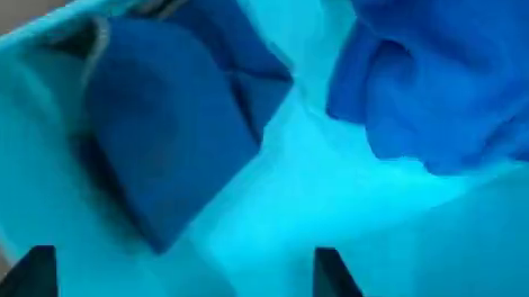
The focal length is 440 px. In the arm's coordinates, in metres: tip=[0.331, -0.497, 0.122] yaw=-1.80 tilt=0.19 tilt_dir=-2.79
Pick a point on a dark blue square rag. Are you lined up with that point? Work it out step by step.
Dark blue square rag: at (453, 69)
Going straight down, the gripper lands at: (182, 160)
Offset right in the picture ≈ 0.133 m
Offset up in the picture ≈ 0.052 m
Picture right, in the arm's axes = (cos(yaw), sin(yaw)) = (cos(-1.80), sin(-1.80)) = (-0.227, -0.974)
Picture up, in the arm's axes = (-sin(yaw), cos(yaw)) = (0.974, -0.227)
Move = offset right * picture right + offset up * picture up = 0.133 * (-0.227, -0.974) + 0.052 * (0.974, -0.227) = (0.020, -0.141) m
New position = tip + move = (0.331, -0.497) + (0.020, -0.141) = (0.351, -0.638) m
Length of the move = sqrt(0.020^2 + (-0.141)^2) = 0.142 m
Lined up (within 0.02 m)? 0.142 >= 0.02, so no
